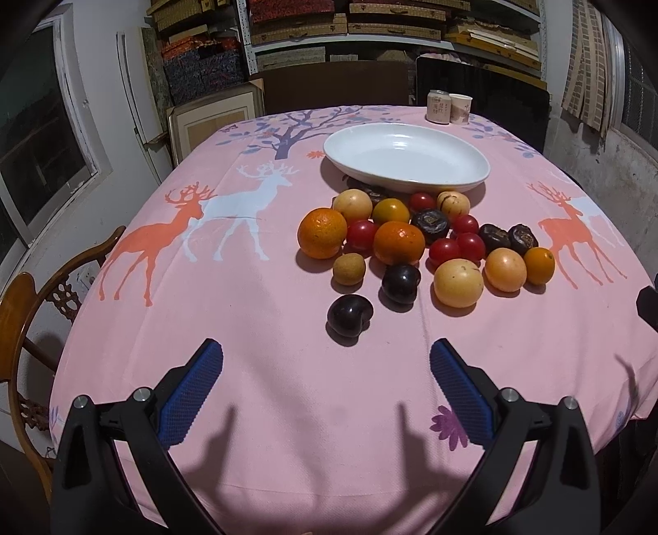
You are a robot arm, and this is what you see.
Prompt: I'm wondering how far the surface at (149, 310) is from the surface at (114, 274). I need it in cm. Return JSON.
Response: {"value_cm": 10.4}

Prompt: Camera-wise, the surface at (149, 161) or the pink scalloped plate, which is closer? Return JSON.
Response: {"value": null}

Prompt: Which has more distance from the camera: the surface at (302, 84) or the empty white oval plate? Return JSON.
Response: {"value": "surface at (302, 84)"}

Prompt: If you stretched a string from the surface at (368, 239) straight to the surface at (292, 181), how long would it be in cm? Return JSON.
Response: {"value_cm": 18.1}

